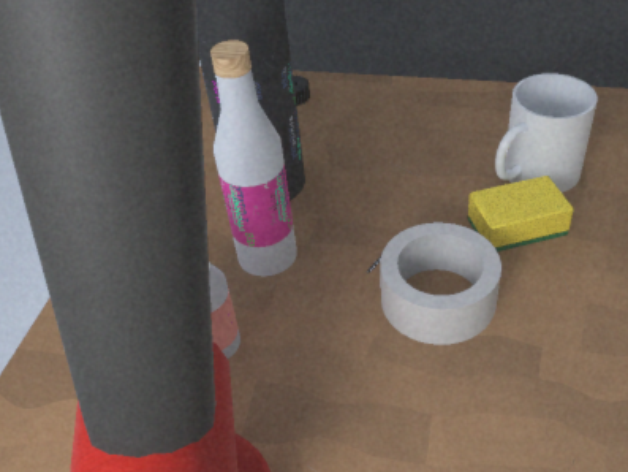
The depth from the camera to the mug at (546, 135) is 71.1 centimeters.
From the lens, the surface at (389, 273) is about 63.4 centimeters away.
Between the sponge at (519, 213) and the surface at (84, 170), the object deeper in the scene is the sponge at (519, 213).
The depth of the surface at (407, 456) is 55.7 centimeters.
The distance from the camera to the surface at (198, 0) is 63.2 centimeters.
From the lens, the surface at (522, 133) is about 72.8 centimeters away.
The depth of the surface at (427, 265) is 69.2 centimeters.
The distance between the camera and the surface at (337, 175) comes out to 81.5 centimeters.
